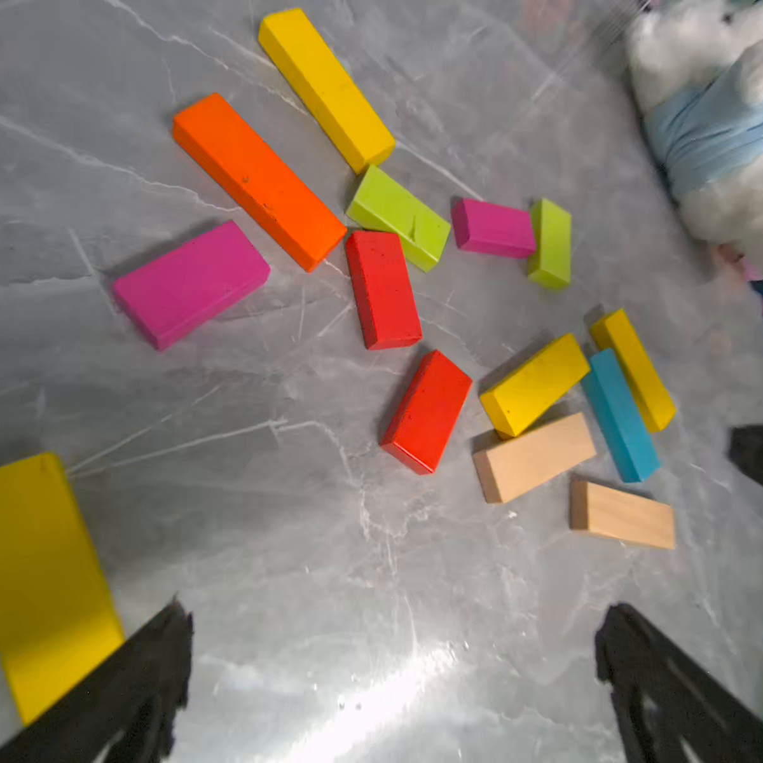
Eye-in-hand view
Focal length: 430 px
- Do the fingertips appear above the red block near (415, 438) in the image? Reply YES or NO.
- NO.
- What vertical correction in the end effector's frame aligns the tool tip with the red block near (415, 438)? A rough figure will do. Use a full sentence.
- For the arm to point straight at the red block near (415, 438), its up/down shift in the tool frame is 4 cm down.
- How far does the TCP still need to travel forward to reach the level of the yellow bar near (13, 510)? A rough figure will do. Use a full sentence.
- In the pointing direction, the distance still to close between the jaws and the yellow bar near (13, 510) is 5 cm.
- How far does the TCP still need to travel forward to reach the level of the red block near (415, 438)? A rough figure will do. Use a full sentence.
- In the pointing direction, the distance still to close between the jaws and the red block near (415, 438) is 12 cm.
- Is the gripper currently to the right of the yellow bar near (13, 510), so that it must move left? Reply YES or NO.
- YES.
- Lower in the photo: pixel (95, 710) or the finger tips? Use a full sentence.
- In the photo, pixel (95, 710) appears lower than the finger tips.
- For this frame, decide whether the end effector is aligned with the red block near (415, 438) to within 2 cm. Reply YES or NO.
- NO.
